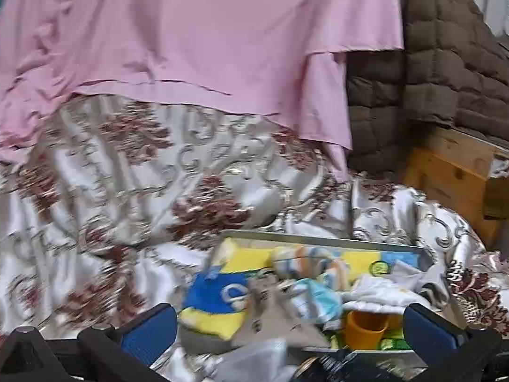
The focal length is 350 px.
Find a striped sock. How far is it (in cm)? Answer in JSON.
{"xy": [310, 263], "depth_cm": 47.2}
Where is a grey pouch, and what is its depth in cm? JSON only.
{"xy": [277, 321], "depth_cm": 36.0}
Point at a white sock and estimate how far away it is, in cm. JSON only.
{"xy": [380, 291], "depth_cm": 41.2}
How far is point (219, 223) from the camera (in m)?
0.613
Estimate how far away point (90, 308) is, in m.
0.355
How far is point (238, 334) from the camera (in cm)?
35.0
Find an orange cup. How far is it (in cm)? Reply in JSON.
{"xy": [363, 328], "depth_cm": 40.6}
